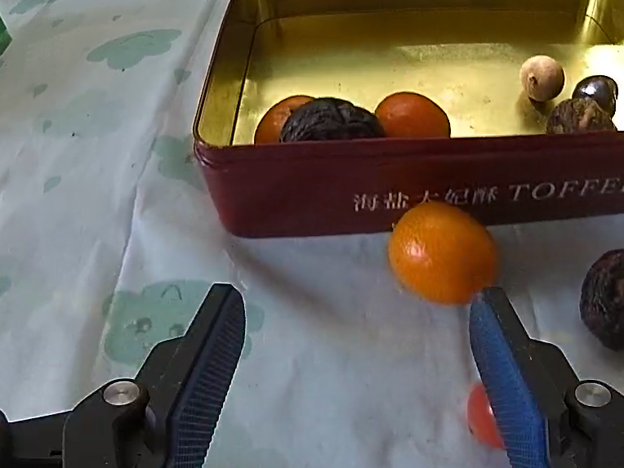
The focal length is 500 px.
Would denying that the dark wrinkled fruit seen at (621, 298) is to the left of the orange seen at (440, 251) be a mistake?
No
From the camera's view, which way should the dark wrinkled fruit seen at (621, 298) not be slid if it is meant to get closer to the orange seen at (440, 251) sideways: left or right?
Right
